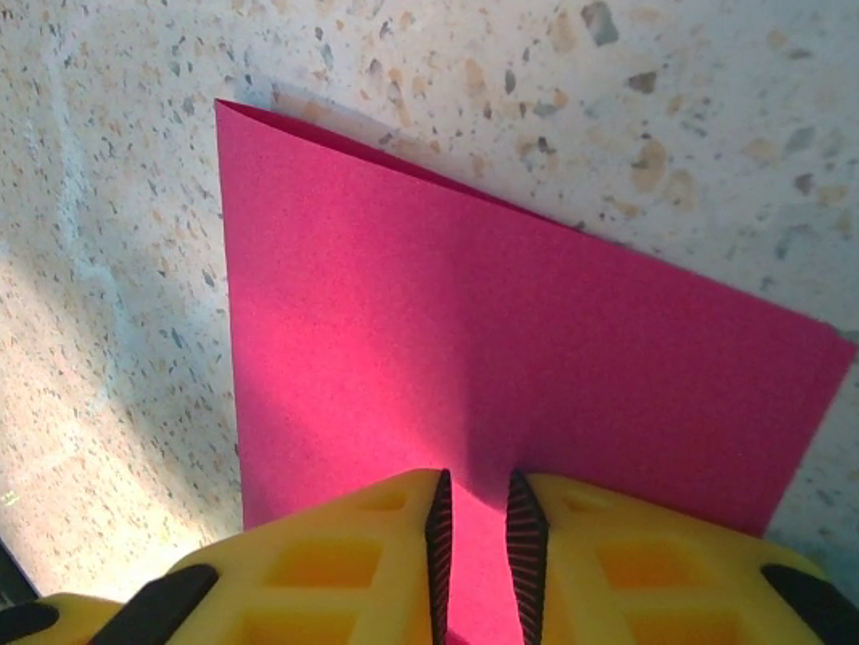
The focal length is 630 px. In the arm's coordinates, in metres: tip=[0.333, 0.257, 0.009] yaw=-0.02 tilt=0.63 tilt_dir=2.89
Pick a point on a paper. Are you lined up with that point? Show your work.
Paper: pixel (422, 322)
Spot straight below the gripper: (494, 491)
Offset right in the picture ~ -0.012 m
Offset up in the picture ~ 0.025 m
Picture right, in the arm's axes = (cos(yaw), sin(yaw)) = (cos(-0.02), sin(-0.02)) = (1.000, -0.020)
Picture up, in the arm's axes = (-sin(yaw), cos(yaw)) = (0.020, 1.000)
Move = offset right * picture right + offset up * picture up = -0.012 * (1.000, -0.020) + 0.025 * (0.020, 1.000) = (-0.011, 0.025) m
Target = tip + move = (0.333, 0.257) + (-0.011, 0.025) = (0.322, 0.282) m
Length of the move = sqrt((-0.011)**2 + 0.025**2) = 0.027 m
Lined up (within 0.02 m)? 0.027 >= 0.02, so no
